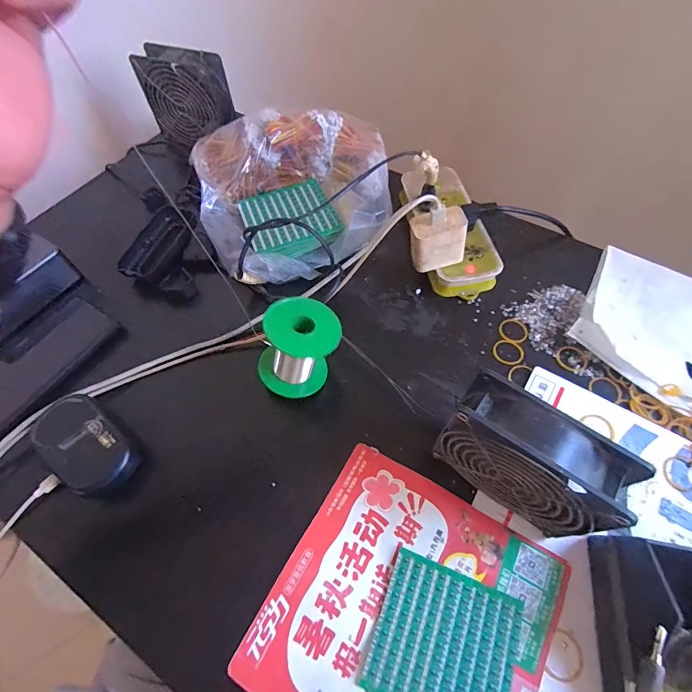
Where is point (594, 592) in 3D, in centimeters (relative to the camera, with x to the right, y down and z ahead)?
(19.5, 19.3, 29.8)

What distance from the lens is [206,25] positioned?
0.58m

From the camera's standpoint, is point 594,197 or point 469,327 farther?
point 594,197

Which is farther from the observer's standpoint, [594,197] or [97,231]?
[594,197]

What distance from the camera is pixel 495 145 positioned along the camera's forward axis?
939 millimetres

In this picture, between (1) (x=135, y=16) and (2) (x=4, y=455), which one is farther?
(1) (x=135, y=16)

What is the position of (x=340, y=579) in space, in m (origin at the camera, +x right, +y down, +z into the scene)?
(-0.004, 0.186, 0.302)

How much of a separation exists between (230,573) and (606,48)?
44.70 inches

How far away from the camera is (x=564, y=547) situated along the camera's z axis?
318 millimetres

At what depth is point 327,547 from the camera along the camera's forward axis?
0.32 m

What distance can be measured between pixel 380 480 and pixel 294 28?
79.5 centimetres

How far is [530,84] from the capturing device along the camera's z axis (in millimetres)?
862

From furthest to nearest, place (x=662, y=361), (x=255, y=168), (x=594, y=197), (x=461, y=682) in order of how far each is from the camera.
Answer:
(x=594, y=197)
(x=255, y=168)
(x=662, y=361)
(x=461, y=682)

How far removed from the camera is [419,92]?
891 mm

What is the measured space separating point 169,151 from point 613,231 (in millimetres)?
918

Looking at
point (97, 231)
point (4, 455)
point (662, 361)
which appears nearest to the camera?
point (4, 455)

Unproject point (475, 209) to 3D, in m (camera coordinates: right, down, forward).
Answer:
(0.151, -0.159, 0.443)

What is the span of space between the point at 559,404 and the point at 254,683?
349mm

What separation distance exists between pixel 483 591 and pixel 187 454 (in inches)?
11.23

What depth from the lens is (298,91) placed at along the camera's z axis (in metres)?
0.77

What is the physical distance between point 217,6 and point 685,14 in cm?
83.5

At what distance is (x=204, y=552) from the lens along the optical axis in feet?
1.25

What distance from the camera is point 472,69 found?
34.22 inches
